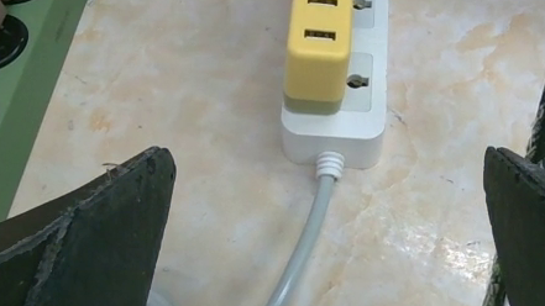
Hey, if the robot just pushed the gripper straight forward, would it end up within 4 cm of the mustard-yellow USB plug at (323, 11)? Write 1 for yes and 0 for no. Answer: 1
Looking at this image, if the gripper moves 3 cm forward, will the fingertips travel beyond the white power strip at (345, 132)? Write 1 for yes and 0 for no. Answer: 0
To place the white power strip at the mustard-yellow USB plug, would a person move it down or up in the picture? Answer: up
